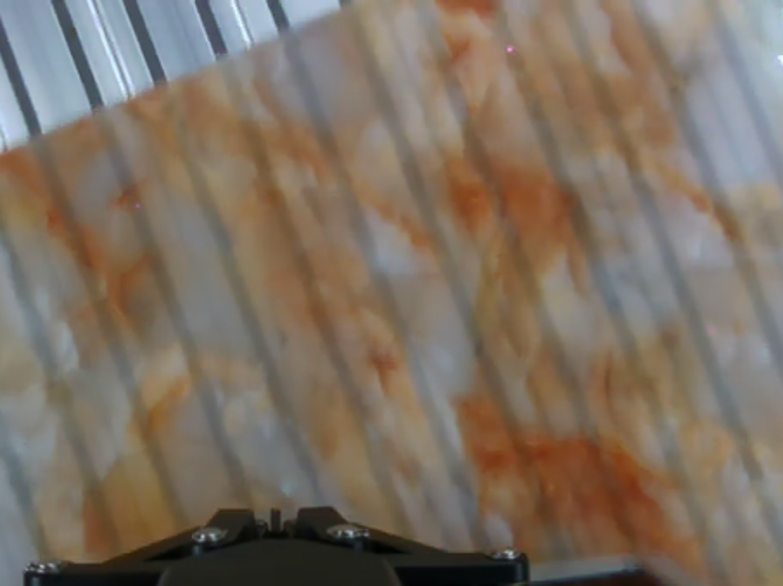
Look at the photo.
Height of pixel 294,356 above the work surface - 0.0 cm
